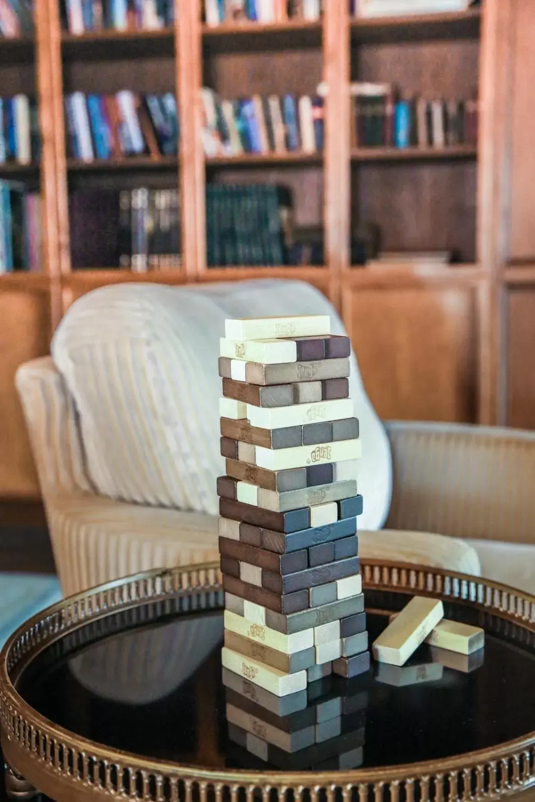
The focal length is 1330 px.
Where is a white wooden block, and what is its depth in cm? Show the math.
Location: (299, 414)
Opposite edges: (248, 418), (352, 409)
Size in pixels = √((352 − 248)² + (418 − 409)²) = 104 px
True size ≈ 7.3 cm
Depth = focal length × true size ÷ size in pixels = 1330 × 7.3 ÷ 104 = 93.4 cm
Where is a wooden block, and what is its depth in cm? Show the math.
Location: (278, 327)
Opposite edges: (224, 330), (330, 324)
Size in pixels = √((330 − 224)² + (330 − 324)²) = 106 px
True size ≈ 7.6 cm
Depth = focal length × true size ÷ size in pixels = 1330 × 7.6 ÷ 106 = 95.4 cm
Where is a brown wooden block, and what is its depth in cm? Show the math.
Location: (309, 576)
Opposite edges: (262, 585), (358, 566)
Size in pixels = √((358 − 262)² + (585 − 566)²) = 98 px
True size ≈ 6.9 cm
Depth = focal length × true size ÷ size in pixels = 1330 × 6.9 ÷ 98 = 93.6 cm
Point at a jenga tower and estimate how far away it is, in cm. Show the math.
Location: (288, 505)
Opposite edges: (282, 319), (298, 690)
Size in pixels = √((298 − 282)² + (690 − 319)²) = 371 px
True size ≈ 26.4 cm
Depth = focal length × true size ÷ size in pixels = 1330 × 26.4 ÷ 371 = 94.6 cm
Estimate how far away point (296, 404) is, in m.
0.933
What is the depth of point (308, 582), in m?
0.935
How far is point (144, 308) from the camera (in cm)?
131.3
